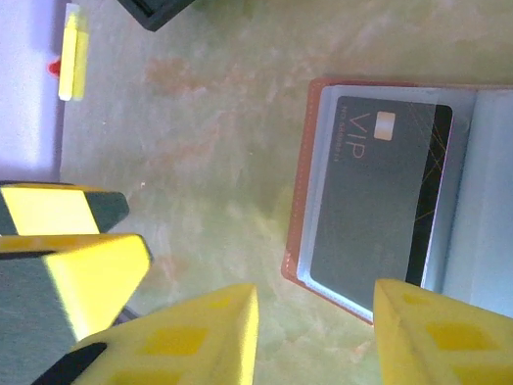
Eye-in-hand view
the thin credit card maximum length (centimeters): 8.5
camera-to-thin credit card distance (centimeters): 15.2
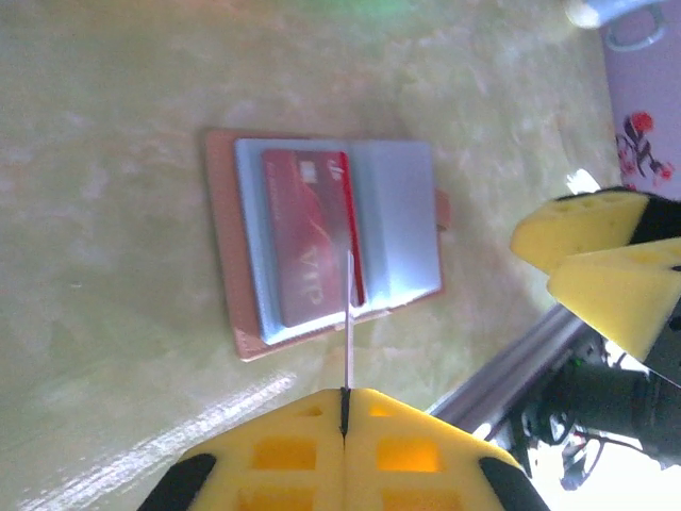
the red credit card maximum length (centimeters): 8.3
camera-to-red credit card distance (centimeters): 21.1
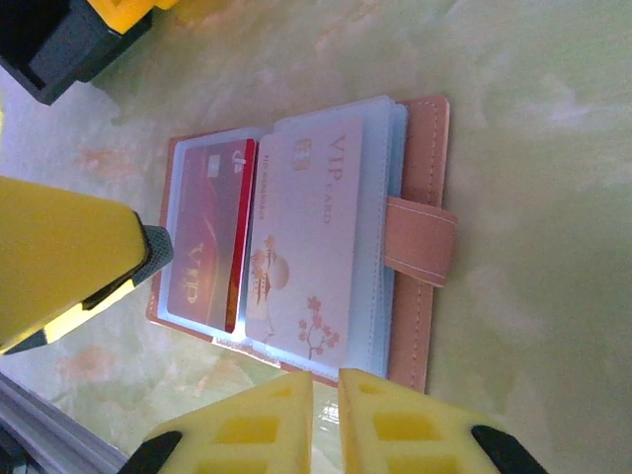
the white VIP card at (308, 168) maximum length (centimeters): 8.5
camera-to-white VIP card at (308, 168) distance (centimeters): 14.3
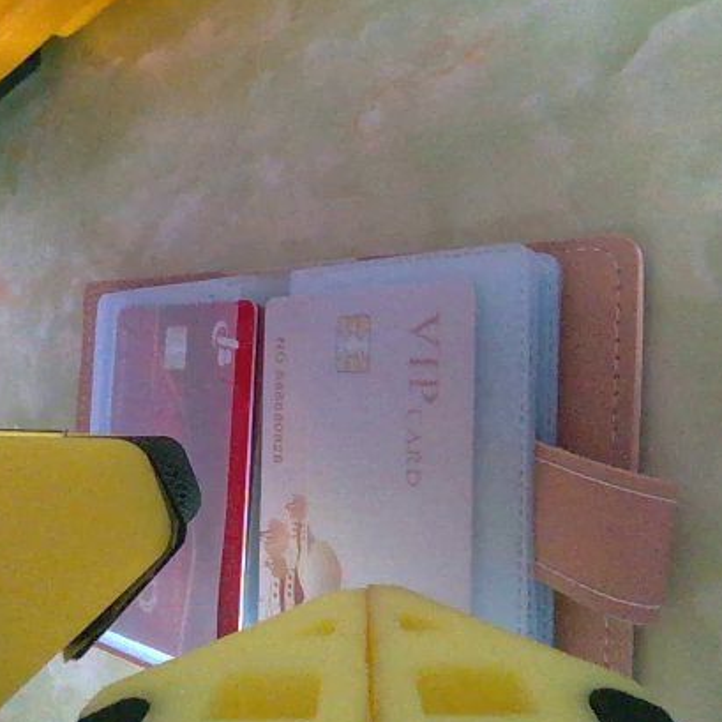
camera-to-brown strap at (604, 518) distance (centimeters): 10.3
